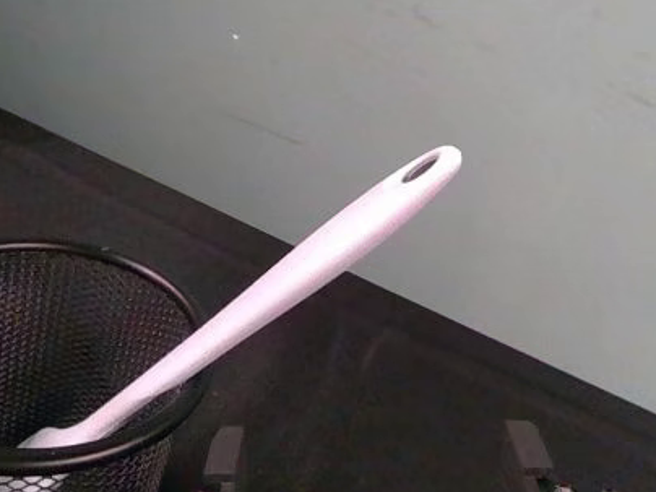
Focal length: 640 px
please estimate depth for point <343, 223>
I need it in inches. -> 6.3 in
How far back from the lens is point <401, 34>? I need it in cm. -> 67.2 cm
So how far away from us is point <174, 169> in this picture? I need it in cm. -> 83.1 cm
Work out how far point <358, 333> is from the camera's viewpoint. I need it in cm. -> 38.7 cm
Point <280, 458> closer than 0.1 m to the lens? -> No
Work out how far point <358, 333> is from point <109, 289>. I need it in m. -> 0.200 m
